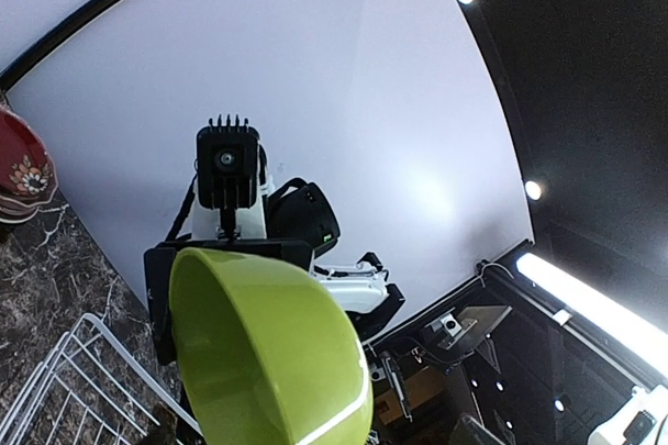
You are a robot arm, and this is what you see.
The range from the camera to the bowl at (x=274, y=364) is 9.4 cm.
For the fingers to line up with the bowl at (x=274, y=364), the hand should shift 1.1 cm left.
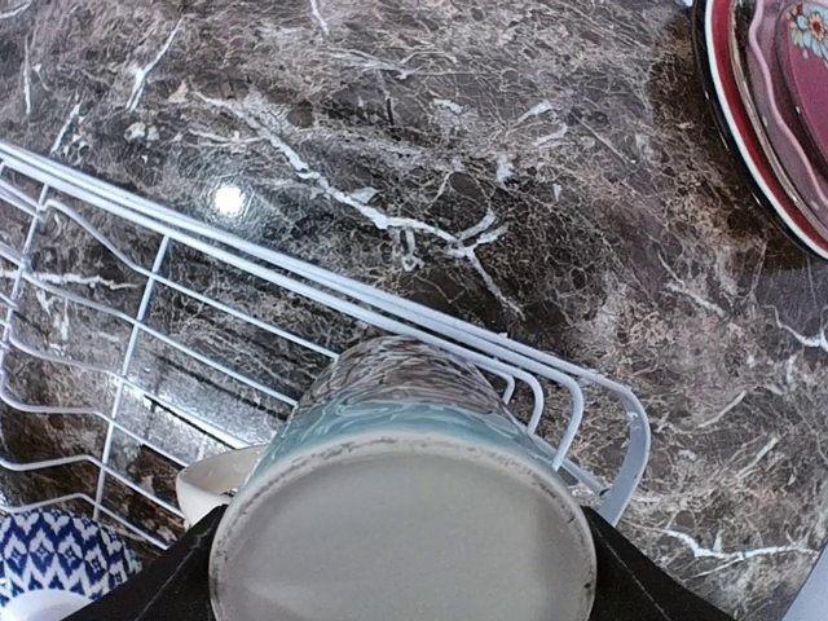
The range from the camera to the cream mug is 6.6 cm.
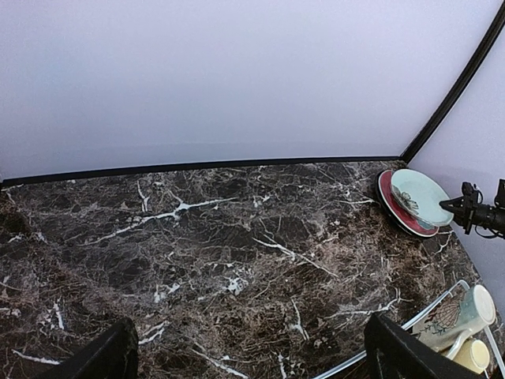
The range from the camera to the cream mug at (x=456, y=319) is 30.6 cm.
